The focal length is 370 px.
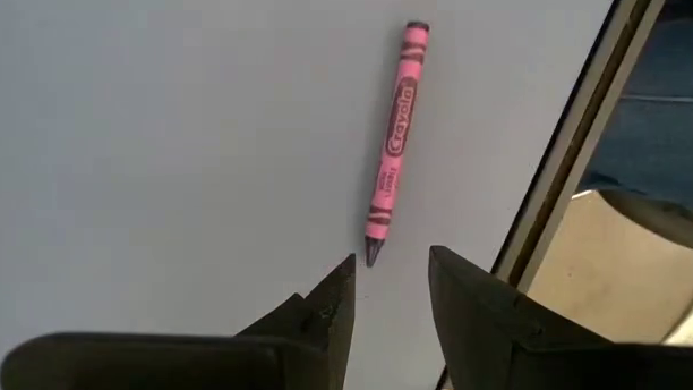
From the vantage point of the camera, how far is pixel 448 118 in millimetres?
148

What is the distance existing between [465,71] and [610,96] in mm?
68

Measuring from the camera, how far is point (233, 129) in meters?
0.13

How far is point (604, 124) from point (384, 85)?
4.01 inches

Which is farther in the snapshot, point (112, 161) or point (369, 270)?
point (369, 270)

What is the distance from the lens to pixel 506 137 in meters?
0.15

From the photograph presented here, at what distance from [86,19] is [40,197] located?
62mm

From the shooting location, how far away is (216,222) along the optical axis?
0.14 metres

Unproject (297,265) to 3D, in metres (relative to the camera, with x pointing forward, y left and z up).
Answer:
(0.148, 0.020, -0.029)

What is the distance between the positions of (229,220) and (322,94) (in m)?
0.06

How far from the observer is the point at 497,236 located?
0.532ft

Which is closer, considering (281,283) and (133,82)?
(133,82)

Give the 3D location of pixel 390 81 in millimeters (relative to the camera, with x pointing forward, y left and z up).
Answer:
(142, -17, 44)

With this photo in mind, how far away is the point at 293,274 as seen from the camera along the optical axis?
149 millimetres

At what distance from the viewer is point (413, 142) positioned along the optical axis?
14.7 centimetres

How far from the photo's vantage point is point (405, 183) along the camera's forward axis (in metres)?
0.15

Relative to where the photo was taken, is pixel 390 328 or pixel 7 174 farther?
pixel 390 328

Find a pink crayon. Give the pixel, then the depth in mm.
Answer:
(394, 135), 137 mm
